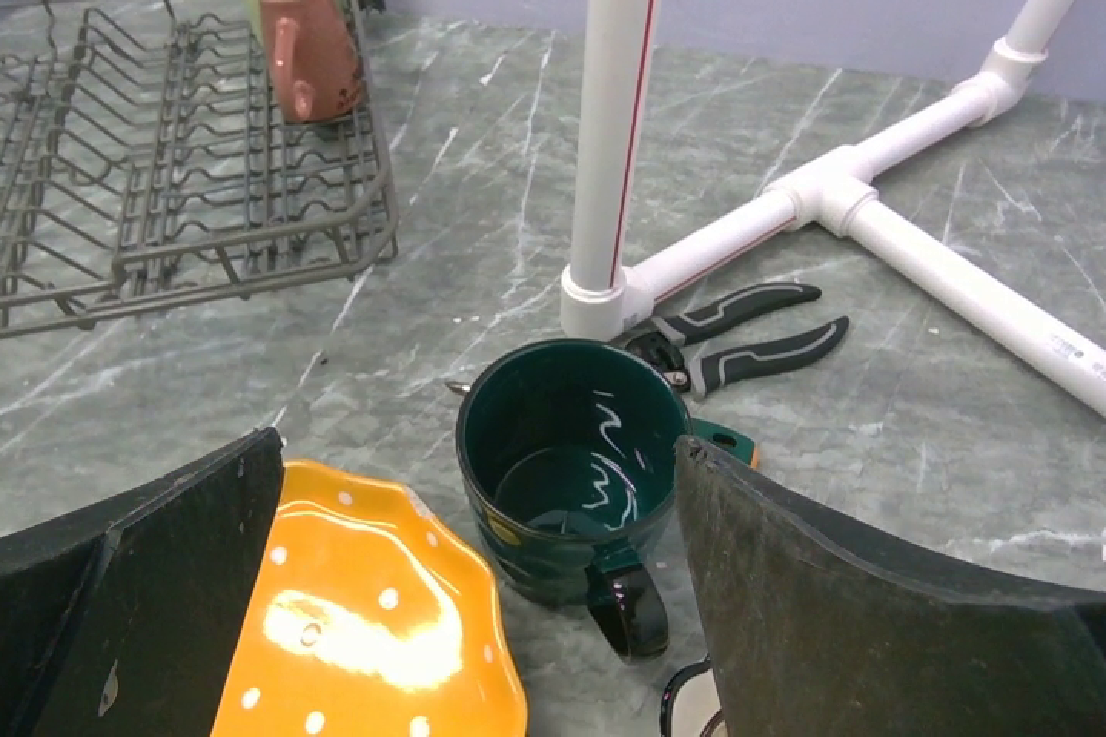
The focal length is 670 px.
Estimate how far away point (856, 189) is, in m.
0.40
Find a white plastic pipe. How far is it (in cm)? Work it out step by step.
Location: (1014, 321)
Opposite edges: (988, 335), (1017, 294)
Span in pixels = √((1017 − 988)² + (335 − 294)²) = 50 px
True span ≈ 2.5 cm
Depth = focal length × true span ÷ span in pixels = 670 × 2.5 ÷ 50 = 33.5 cm
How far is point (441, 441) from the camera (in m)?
0.35
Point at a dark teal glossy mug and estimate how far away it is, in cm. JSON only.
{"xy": [570, 426], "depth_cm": 31.2}
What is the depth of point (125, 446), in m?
0.35
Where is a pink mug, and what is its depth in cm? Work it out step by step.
Location: (312, 60)
Opposite edges: (267, 64), (355, 51)
Span in pixels = √((355 − 267)² + (64 − 51)²) = 89 px
True span ≈ 6.6 cm
Depth = focal length × true span ÷ span in pixels = 670 × 6.6 ÷ 89 = 49.7 cm
